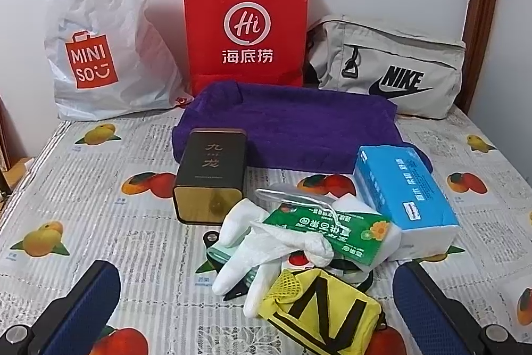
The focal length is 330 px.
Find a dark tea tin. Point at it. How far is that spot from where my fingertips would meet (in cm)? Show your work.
Where the fingertips would meet: pixel (257, 255), depth ~ 13.1 cm
Dark tea tin: pixel (210, 176), depth ~ 36.3 cm
Ahead = object depth - fingertip depth = 36.3 - 13.1 = 23.2 cm
Right of the fingertips ~ -5.3 cm
Down from the fingertips ~ -2.8 cm
Total distance = sqrt(ahead**2 + right**2 + down**2) = sqrt(23.2**2 + (-5.3)**2 + (-2.8)**2) = 24.0 cm
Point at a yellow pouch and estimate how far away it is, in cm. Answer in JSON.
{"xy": [324, 314], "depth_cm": 26.7}
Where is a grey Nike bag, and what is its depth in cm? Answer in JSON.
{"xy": [391, 67], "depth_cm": 58.3}
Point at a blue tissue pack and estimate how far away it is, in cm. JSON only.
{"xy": [404, 197], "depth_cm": 34.9}
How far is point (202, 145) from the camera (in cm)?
41.0
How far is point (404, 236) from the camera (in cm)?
32.3
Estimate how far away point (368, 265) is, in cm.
27.3
